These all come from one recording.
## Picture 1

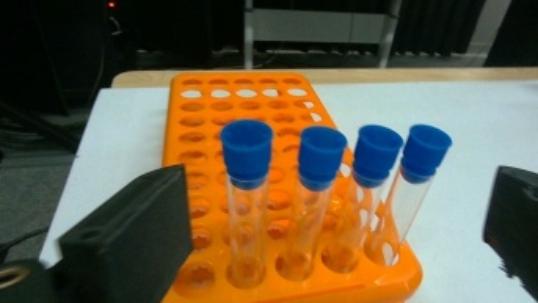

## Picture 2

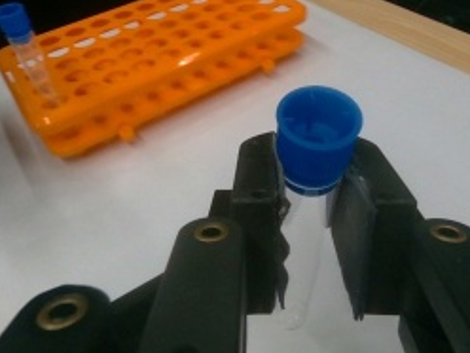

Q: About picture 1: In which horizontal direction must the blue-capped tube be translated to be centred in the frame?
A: Left.
